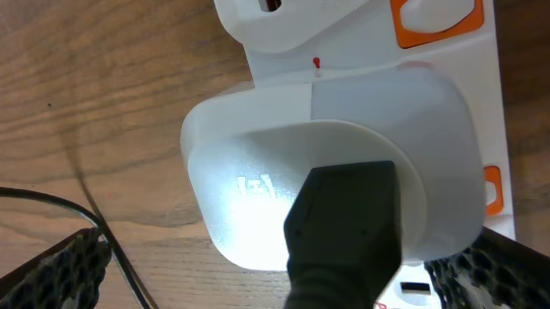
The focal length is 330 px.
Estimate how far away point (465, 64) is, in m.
0.084
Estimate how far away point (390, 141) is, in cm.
6.1
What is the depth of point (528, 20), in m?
0.093
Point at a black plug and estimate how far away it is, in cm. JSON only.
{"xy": [342, 231], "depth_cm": 4.4}
